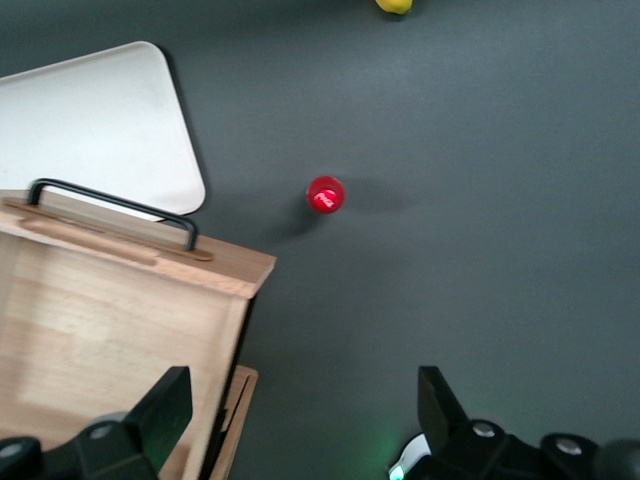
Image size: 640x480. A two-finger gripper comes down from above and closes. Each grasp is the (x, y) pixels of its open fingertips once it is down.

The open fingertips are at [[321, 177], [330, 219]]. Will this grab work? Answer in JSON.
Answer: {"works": true}

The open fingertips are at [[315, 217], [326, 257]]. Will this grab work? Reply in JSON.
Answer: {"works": false, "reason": "misses"}

